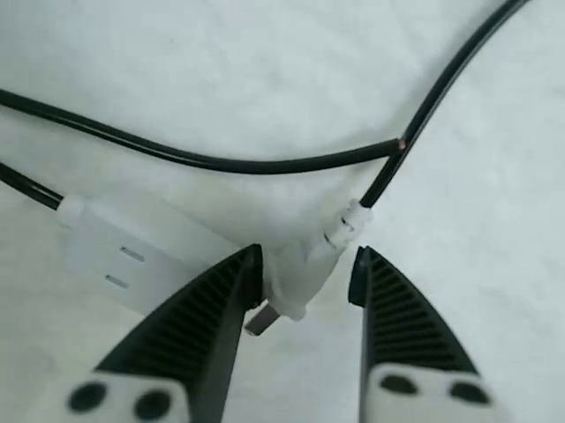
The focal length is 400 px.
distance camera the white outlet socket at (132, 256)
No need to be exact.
The distance between the lens and the white outlet socket at (132, 256) is 12 cm.

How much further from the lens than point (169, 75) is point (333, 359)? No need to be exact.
Point (333, 359) sits deeper in the scene than point (169, 75), by 5 cm.

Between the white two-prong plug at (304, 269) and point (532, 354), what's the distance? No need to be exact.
The white two-prong plug at (304, 269) and point (532, 354) sit about 11 cm from each other.

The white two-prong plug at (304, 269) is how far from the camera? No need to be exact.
The camera sees the white two-prong plug at (304, 269) at a depth of 12 cm.

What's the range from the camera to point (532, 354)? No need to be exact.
Seen from the camera, point (532, 354) lies at a depth of 16 cm.

